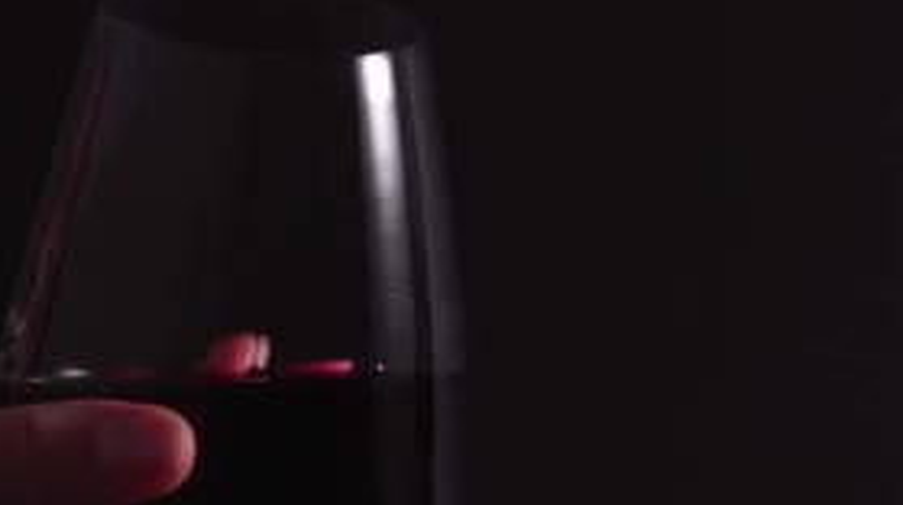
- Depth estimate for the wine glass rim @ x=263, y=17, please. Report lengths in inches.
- 19.3 in
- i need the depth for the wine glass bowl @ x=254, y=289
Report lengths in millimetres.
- 465 mm
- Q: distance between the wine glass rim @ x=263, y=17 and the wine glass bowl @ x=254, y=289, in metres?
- 0.064 m
